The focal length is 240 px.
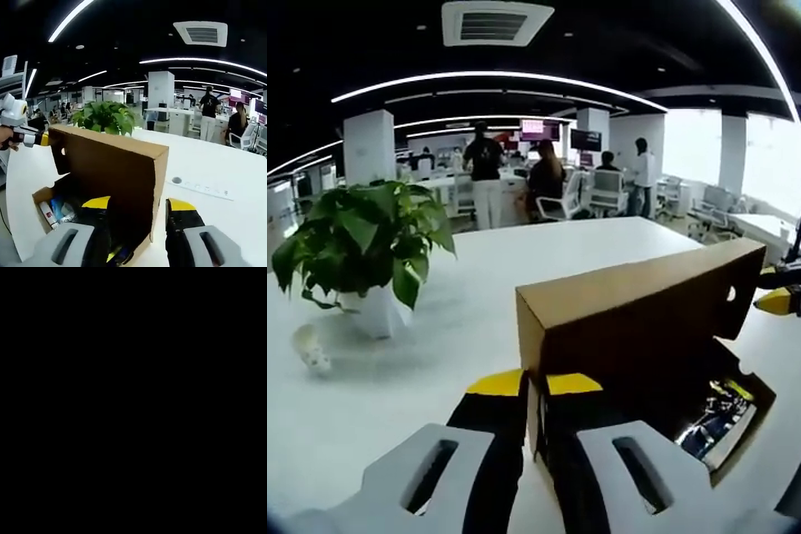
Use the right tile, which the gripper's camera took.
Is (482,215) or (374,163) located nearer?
(482,215)

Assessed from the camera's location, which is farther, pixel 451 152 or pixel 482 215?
pixel 451 152

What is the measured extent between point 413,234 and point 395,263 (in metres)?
0.111

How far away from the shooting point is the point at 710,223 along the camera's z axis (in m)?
3.050

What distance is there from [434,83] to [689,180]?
573.1 centimetres

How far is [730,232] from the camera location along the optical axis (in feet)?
9.618

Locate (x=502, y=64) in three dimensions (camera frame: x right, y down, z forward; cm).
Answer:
(-57.9, -364.4, 300.7)

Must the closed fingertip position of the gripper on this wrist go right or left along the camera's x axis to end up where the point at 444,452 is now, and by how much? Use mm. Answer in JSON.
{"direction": "left", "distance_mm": 24}

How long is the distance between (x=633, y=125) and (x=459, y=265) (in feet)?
22.032

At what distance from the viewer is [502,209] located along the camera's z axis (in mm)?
2970

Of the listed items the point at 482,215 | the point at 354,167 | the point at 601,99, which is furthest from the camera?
the point at 601,99

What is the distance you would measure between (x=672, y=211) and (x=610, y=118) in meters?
4.029

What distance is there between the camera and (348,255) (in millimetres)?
263

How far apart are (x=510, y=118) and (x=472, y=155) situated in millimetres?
4371

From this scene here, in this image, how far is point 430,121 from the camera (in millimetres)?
4927

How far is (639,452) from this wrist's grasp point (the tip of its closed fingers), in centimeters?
8.6

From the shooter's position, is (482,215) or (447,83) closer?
(482,215)

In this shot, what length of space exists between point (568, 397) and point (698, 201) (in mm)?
4677

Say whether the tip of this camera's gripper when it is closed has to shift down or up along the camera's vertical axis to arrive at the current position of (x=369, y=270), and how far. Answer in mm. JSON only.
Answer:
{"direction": "up", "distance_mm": 42}

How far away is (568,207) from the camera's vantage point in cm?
268.4

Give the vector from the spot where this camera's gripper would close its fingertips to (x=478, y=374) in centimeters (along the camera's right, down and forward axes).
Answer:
(-8.6, 12.3, 21.5)

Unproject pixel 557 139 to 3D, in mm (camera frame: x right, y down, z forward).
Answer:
(356, -1901, 3127)

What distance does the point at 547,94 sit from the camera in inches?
181.41

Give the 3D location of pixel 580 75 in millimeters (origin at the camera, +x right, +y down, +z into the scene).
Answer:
(972, -4052, 3656)

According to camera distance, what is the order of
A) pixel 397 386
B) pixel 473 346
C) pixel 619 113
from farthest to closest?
pixel 619 113 > pixel 473 346 > pixel 397 386

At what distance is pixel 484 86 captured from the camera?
3.950m

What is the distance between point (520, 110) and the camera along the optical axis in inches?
225.61
